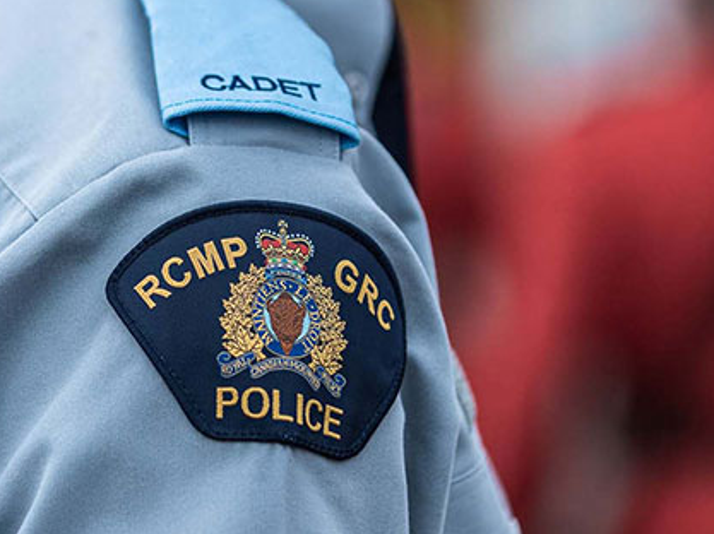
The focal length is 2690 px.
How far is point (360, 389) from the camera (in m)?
0.98
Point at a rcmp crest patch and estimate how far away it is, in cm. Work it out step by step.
Pixel: (267, 324)
Endpoints: (127, 255), (398, 389)
Apparent span = √((398 − 127)² + (389 − 255)²) = 302 px
True span ≈ 10.8 cm
Distance from the camera = focal length × true span ÷ apparent span = 2690 × 10.8 ÷ 302 = 96.2 cm
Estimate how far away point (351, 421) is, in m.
0.97
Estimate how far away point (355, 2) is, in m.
1.14
